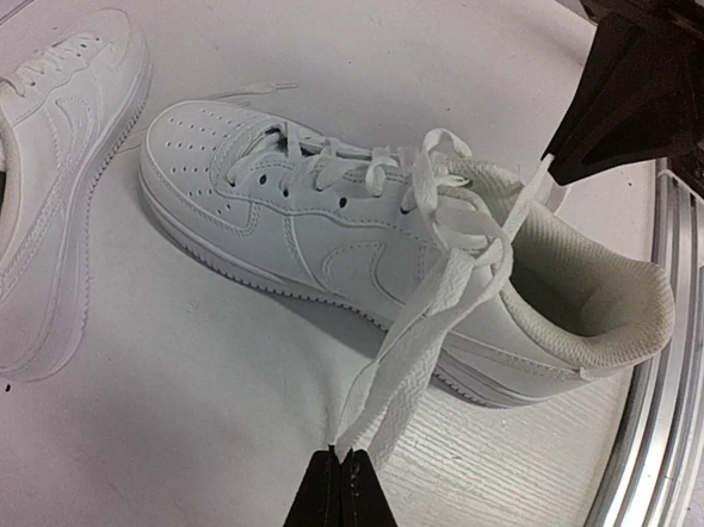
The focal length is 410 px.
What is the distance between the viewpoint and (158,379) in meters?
0.197

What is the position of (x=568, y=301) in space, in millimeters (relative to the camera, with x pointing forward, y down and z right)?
(186, 19, 110)

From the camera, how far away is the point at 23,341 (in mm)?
146

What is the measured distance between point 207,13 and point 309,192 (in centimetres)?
28.5

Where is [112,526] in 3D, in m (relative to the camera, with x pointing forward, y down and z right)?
(0.160, 0.142, -0.127)

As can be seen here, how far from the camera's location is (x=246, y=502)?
0.181m

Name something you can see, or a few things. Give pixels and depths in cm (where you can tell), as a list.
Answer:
- lace (417, 336)
- shoe (332, 242): 16.3 cm

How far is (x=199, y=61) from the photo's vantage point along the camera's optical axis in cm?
28.9

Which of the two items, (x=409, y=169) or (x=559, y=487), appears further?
(x=559, y=487)

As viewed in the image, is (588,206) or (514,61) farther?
(514,61)

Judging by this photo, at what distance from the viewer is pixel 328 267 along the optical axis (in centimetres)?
17.0

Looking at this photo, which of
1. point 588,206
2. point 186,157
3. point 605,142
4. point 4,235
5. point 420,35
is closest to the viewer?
point 4,235

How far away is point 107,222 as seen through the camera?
226 millimetres

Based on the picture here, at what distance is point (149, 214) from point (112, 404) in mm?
118

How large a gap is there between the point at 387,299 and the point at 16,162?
0.175 meters

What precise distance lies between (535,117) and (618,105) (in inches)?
8.45

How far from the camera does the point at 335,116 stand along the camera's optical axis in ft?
0.936

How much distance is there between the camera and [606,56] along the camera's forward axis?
0.134 m
